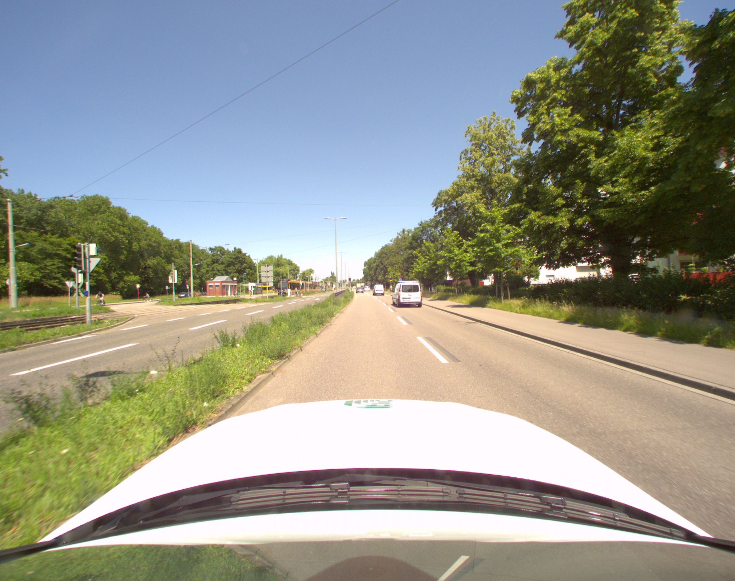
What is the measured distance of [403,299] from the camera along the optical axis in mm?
20342

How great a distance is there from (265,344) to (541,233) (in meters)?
17.5

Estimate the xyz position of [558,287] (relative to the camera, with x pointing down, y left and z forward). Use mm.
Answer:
(-169, -11196, 17577)

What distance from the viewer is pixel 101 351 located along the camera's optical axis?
25.9 feet

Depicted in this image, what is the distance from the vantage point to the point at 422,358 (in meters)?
6.44

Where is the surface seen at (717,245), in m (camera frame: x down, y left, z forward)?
(-1.39, -11.10, 9.58)

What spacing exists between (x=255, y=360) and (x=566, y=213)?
1800 cm

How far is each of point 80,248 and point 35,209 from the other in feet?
31.4

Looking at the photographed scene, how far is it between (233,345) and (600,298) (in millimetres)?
16444

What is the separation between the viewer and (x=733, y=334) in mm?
6439

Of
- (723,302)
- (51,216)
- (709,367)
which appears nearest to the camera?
(709,367)

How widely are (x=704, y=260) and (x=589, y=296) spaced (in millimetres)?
5840

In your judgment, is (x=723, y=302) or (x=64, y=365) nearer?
(x=64, y=365)

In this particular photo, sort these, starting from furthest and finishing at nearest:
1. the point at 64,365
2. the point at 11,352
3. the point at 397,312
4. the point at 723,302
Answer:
the point at 397,312 → the point at 723,302 → the point at 11,352 → the point at 64,365

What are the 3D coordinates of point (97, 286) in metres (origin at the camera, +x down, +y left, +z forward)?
(-0.71, 54.24, 59.37)

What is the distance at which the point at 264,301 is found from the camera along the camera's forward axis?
34449 millimetres

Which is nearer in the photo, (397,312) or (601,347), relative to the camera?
(601,347)

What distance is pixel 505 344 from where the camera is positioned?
303 inches

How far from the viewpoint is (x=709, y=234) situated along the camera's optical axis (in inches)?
374

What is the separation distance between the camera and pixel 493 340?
817 centimetres

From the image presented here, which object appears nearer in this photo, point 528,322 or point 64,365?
point 64,365

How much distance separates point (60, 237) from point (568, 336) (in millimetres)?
83426

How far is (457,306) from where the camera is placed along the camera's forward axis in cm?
1923
